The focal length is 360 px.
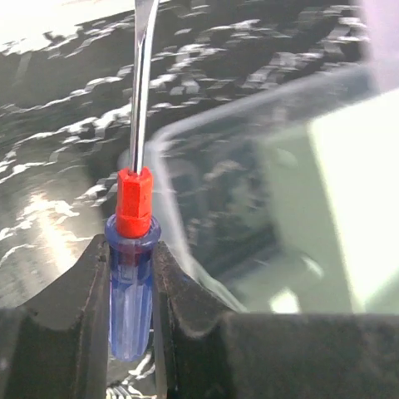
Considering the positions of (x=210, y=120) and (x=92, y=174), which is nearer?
(x=92, y=174)

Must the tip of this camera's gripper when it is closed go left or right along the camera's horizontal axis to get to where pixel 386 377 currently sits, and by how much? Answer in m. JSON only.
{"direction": "right", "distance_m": 0.044}

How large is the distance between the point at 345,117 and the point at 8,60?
0.928ft

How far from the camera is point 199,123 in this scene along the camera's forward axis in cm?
43.4

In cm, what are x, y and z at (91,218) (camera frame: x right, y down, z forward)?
(-11.0, 2.0, 35.7)

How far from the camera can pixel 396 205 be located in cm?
32.0

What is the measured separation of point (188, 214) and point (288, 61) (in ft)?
0.859

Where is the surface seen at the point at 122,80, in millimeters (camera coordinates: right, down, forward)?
(-81, -125, 371)

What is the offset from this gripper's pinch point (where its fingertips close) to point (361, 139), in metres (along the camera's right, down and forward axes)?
(0.145, -0.063, 0.141)

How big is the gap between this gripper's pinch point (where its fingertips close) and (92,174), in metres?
0.228

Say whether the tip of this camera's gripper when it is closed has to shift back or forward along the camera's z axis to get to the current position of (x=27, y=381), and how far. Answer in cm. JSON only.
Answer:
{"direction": "back", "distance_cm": 11.0}

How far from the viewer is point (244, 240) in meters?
0.485

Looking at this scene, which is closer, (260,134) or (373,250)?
(373,250)

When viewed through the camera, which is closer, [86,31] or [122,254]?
[122,254]

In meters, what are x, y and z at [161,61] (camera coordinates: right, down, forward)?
(-0.043, -0.154, 0.398)

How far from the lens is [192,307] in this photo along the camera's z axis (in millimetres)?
79

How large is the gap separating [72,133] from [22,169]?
61 millimetres

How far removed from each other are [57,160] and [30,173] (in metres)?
0.029

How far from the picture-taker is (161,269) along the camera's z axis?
106 mm

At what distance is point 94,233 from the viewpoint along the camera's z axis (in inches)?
14.11

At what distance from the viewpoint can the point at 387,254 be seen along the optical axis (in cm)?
31.3

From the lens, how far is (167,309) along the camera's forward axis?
0.079 m

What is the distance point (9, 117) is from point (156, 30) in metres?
0.189

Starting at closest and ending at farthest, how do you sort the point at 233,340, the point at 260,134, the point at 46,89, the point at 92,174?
the point at 233,340, the point at 46,89, the point at 92,174, the point at 260,134

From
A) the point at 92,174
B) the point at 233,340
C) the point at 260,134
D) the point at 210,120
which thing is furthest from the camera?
the point at 260,134

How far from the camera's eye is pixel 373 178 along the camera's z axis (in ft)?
0.985

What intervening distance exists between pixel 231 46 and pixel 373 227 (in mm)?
278
